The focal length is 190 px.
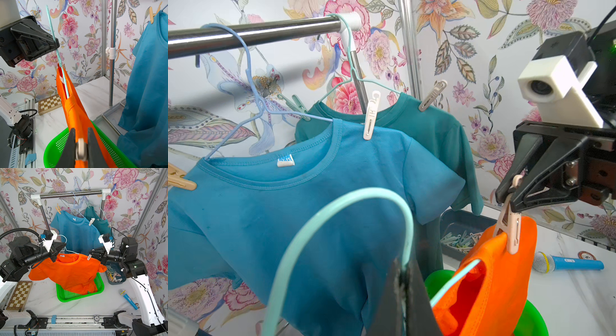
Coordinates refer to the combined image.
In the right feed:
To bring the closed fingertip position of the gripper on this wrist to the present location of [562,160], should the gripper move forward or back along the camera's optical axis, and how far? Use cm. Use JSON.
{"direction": "forward", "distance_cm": 6.5}

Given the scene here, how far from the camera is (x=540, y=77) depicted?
14.7 cm

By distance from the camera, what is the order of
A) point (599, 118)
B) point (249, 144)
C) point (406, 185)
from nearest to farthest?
point (599, 118) < point (406, 185) < point (249, 144)

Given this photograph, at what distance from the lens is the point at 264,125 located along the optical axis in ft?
1.59

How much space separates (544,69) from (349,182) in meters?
0.30

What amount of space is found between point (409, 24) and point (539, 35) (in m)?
0.44

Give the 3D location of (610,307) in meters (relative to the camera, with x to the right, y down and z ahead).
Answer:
(0.536, 0.322, 0.430)

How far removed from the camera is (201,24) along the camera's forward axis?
0.38m

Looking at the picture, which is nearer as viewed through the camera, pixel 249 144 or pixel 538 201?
pixel 538 201

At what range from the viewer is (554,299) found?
1.544ft

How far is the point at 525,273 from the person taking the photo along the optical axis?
20.5cm

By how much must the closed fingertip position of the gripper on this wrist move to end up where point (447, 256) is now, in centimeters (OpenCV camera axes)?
(18.1, 23.0, 53.2)

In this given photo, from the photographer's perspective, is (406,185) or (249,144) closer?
(406,185)

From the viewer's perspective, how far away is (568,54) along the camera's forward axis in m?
0.13

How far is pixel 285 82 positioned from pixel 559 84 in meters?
0.56

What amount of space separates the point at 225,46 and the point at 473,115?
69.9 cm

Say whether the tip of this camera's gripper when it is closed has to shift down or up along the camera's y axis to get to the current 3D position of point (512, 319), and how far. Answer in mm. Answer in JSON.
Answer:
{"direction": "down", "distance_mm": 117}

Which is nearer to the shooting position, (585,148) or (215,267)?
(585,148)

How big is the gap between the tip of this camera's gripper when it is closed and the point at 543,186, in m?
0.17

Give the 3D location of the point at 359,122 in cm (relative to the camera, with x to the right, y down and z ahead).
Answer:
(-6.5, -8.9, 39.4)

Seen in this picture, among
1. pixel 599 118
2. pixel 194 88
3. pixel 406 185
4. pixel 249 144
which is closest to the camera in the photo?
pixel 599 118

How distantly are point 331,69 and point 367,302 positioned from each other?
0.63 m

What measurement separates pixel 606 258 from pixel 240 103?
3.428ft

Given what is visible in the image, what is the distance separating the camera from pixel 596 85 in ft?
0.60

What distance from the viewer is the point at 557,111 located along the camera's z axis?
0.558ft

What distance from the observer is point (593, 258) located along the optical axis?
51.7 cm

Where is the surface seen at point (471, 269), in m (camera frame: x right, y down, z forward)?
(0.067, 0.080, 0.155)
